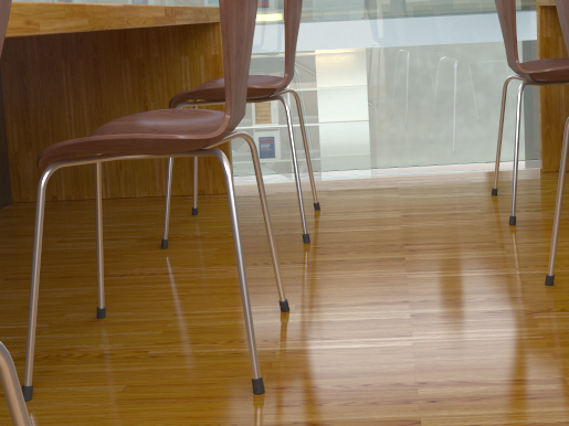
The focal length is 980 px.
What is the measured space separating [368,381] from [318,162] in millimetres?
1827

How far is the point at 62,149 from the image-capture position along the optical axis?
152 centimetres

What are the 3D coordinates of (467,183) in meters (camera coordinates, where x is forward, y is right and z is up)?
(3.13, 0.59, 0.09)

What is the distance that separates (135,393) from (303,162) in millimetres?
1836

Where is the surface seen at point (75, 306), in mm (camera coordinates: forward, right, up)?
(2052, -425, -188)

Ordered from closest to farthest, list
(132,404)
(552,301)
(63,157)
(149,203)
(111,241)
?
(132,404)
(63,157)
(552,301)
(111,241)
(149,203)

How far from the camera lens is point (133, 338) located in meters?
1.82

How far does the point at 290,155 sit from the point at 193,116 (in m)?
1.49

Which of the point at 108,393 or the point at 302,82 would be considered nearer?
the point at 108,393

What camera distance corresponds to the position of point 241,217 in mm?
2819

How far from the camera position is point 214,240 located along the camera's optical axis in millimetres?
2565

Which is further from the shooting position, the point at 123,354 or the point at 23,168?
the point at 23,168

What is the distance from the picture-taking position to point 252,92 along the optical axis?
2.44 meters

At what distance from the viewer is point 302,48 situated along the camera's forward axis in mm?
3238

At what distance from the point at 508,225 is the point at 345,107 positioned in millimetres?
933

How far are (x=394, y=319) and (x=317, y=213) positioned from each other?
1.01 m

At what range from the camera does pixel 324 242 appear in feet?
8.08

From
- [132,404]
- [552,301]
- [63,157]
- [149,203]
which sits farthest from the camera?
[149,203]

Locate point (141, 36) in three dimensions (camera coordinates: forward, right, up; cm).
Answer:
(313, -46, 56)

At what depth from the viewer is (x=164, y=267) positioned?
232 centimetres

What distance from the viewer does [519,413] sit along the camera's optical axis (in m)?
1.38

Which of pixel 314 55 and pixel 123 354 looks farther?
pixel 314 55

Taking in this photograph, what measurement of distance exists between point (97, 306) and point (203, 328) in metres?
0.24
